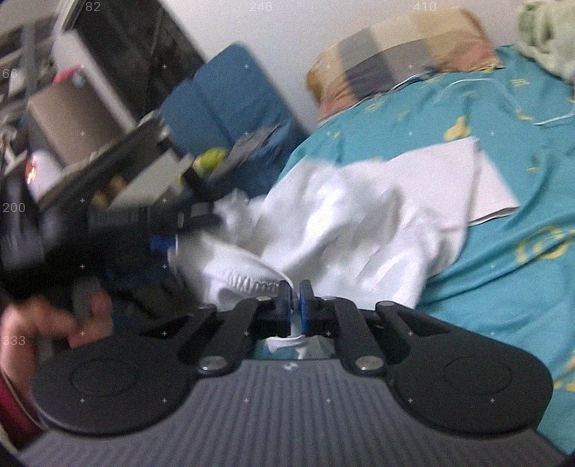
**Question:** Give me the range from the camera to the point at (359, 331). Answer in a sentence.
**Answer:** From the lens, the point at (359, 331) is about 7.2 cm away.

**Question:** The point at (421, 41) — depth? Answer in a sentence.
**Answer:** The range from the camera to the point at (421, 41) is 70.4 cm.

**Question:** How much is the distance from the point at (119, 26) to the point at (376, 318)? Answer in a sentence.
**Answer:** From the point at (119, 26) to the point at (376, 318) it is 226.6 cm.

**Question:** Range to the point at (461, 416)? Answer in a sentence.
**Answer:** Looking through the camera, the point at (461, 416) is about 3.3 cm away.

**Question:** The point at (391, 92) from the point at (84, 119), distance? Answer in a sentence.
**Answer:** The point at (391, 92) and the point at (84, 119) are 209.2 cm apart.

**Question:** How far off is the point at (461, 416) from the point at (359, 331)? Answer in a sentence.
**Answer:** The 3D distance between the point at (359, 331) and the point at (461, 416) comes to 4.1 cm.

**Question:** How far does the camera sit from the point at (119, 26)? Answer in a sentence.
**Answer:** Along the camera's viewing axis, the point at (119, 26) is 123.1 cm out.

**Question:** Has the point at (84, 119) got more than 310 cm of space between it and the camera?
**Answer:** no

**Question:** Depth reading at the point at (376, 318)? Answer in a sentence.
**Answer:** The camera is separated from the point at (376, 318) by 8.5 cm.

